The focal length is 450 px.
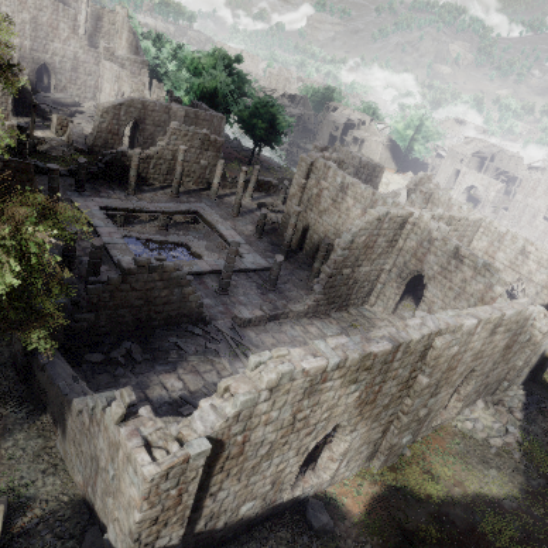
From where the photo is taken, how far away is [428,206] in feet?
121

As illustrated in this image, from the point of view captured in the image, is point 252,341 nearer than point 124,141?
Yes

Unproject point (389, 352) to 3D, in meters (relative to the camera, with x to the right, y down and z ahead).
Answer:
(3.32, 2.26, 12.55)

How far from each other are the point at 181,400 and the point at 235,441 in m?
7.50

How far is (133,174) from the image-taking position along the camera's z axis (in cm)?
3458

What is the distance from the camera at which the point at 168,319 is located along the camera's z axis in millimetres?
20696

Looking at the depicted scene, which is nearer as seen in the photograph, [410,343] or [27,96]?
[410,343]

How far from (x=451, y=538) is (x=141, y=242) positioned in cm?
2342

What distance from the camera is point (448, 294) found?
82.6 ft

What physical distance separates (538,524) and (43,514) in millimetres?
17044

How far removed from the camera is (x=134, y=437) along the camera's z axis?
940 centimetres

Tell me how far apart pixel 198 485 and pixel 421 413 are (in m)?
9.10

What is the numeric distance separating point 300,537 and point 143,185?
30.3 meters

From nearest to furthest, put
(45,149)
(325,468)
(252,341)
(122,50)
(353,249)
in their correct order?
(325,468) → (252,341) → (353,249) → (45,149) → (122,50)

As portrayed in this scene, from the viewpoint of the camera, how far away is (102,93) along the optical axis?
63444 millimetres

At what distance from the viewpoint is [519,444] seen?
19.9 meters

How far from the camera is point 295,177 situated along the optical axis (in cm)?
3463

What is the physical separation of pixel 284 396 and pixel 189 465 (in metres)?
2.62

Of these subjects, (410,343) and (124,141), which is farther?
(124,141)

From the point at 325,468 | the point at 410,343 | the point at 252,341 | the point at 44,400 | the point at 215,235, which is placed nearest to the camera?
the point at 410,343

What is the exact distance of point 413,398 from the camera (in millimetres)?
15174

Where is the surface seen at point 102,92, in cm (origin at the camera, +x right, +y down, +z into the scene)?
(-2200, -2353, 6339)

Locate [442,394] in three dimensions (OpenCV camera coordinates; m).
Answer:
(6.95, 4.98, 17.68)
